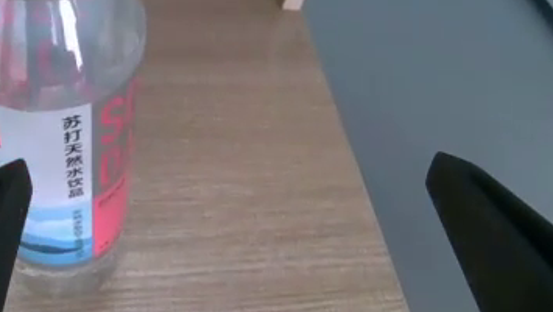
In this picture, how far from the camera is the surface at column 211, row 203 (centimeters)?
The depth is 30.0 centimeters.

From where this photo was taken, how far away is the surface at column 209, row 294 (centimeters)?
26.9 centimeters or so.

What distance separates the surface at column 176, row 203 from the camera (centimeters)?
It's roughly 29.3 centimeters from the lens.

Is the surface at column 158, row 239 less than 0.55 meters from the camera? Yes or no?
yes

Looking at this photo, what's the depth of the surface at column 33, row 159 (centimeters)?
That's 13.5 centimeters.

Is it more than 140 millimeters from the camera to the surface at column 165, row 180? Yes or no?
yes

